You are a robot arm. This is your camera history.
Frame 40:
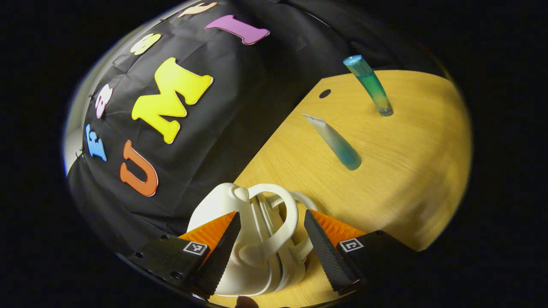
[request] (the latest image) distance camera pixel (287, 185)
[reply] ~31.8 centimeters
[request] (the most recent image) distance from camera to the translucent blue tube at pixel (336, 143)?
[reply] ~16.7 centimeters
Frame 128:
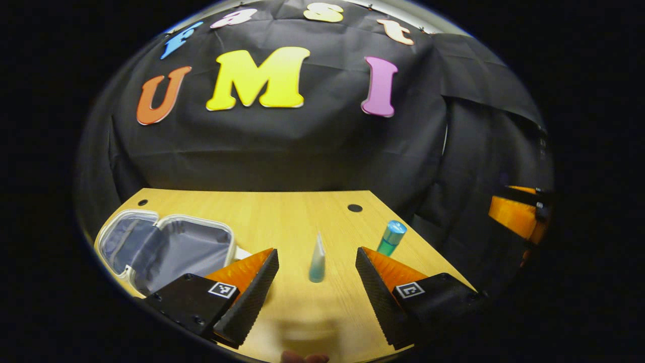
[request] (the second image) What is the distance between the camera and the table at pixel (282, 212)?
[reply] ~46.4 centimeters
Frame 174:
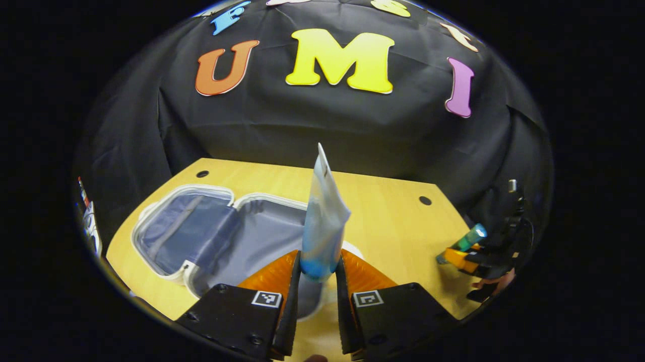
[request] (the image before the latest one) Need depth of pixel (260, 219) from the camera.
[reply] ~41.3 centimeters
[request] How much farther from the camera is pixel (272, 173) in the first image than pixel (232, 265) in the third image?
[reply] 18.4 centimeters
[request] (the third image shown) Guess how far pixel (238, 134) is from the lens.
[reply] ~52.5 centimeters
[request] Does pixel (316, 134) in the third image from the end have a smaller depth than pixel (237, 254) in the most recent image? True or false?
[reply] False
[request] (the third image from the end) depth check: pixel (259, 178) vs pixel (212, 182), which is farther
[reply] Pixel (212, 182)
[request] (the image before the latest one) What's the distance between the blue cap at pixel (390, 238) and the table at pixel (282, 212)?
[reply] ~33.2 centimeters
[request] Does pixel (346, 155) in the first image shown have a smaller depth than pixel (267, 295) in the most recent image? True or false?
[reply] False
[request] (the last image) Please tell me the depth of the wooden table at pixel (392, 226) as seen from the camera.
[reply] ~36.9 centimeters
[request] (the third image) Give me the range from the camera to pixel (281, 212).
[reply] ~34.3 centimeters
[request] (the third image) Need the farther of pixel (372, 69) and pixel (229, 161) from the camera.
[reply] Pixel (229, 161)
